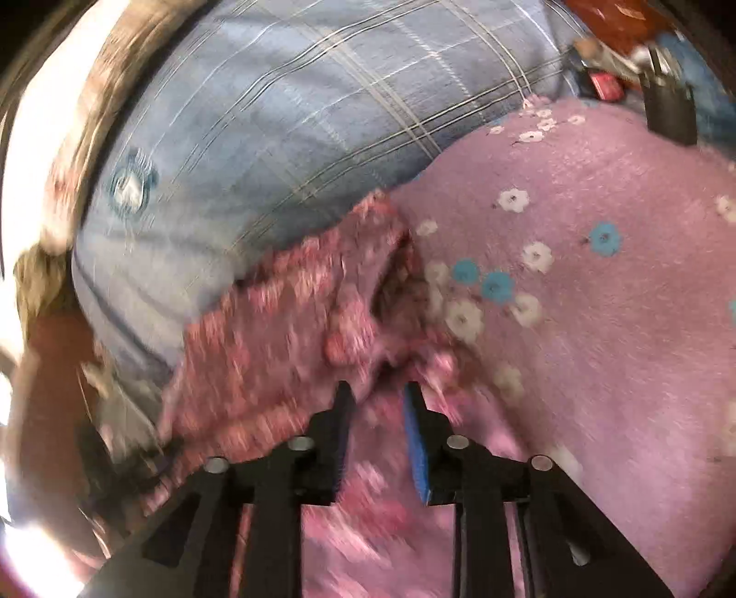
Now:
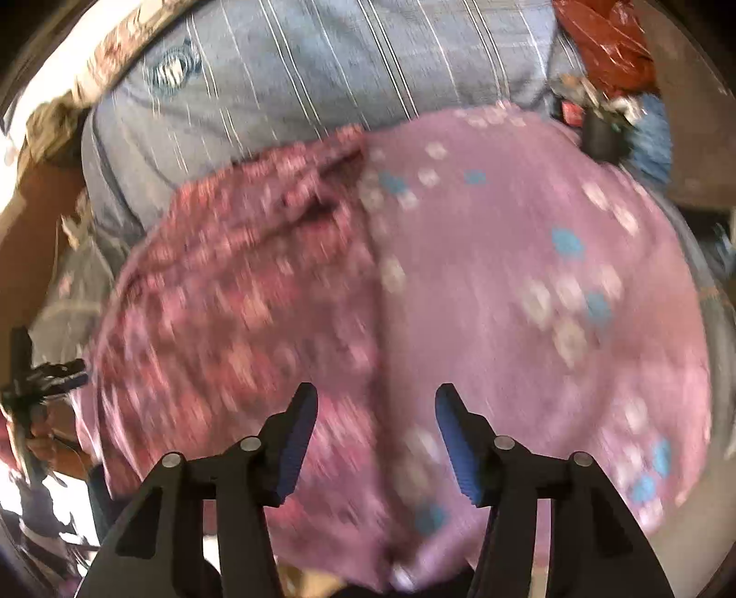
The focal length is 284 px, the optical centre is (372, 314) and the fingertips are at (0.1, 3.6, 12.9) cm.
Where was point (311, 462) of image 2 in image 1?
out of view
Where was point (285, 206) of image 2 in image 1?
[331, 369]
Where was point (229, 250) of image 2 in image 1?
[270, 436]
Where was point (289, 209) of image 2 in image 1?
[339, 375]
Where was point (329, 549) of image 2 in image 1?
out of view
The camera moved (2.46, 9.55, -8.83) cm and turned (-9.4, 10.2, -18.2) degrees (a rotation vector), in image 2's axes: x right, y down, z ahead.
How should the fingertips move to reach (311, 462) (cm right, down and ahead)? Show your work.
Same point in image 1: out of view, so can't triangulate
Estimated depth ≈ 16.5 cm
Right of the camera ≈ -4.0 cm
Down from the camera ≈ 9.7 cm
From the fingertips = (right, down, depth) - fingertips = (-4.0, 9.7, 16.5) - (0.1, 3.6, 12.9) = (-4.1, 6.1, 3.6) cm
Between the fingers? no
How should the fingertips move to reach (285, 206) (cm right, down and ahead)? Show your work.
Same point in image 1: (331, 369)
Lens distortion: too large to triangulate
Estimated depth ≈ 25.5 cm
Right of the camera ≈ -8.5 cm
Down from the camera ≈ -10.6 cm
From the fingertips = (right, down, depth) - fingertips = (-8.5, -10.6, 25.5) - (0.1, 3.6, 12.9) = (-8.6, -14.2, 12.6) cm
Between the fingers? no
